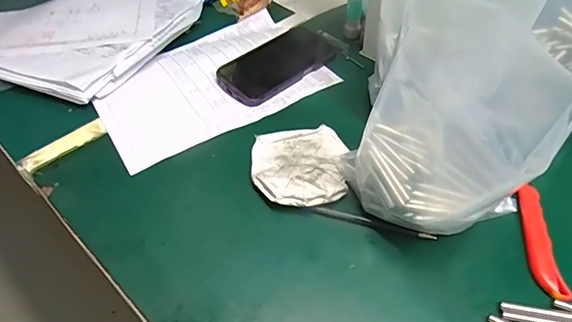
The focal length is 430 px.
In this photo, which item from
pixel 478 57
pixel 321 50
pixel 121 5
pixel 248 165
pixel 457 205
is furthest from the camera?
pixel 121 5

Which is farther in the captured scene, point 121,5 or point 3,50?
point 121,5

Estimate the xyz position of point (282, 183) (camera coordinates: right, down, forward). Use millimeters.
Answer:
(-3, 23, 433)

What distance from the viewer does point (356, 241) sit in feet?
1.344

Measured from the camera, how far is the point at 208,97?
22.06 inches

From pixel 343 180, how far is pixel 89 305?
5.475ft

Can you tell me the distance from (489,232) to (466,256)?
0.040 metres

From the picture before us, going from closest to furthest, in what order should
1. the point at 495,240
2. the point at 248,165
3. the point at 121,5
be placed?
the point at 495,240, the point at 248,165, the point at 121,5

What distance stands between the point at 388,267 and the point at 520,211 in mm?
147

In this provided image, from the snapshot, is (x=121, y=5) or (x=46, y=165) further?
(x=121, y=5)

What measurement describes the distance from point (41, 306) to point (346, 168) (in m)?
1.735

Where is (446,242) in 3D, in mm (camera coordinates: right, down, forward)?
(149, 76, 402)

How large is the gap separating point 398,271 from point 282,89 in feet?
0.943

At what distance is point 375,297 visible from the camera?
14.54 inches

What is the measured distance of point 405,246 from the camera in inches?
15.82

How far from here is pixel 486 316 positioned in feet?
1.159

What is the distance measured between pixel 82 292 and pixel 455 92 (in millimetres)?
1826

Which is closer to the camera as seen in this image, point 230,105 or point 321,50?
point 230,105

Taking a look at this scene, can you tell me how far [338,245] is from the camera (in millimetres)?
407

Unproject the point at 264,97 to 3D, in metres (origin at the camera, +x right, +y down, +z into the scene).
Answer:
(-0.028, -0.082, 0.558)

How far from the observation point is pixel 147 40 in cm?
63.8

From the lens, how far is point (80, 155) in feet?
1.655

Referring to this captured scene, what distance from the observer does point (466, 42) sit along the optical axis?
10.93 inches
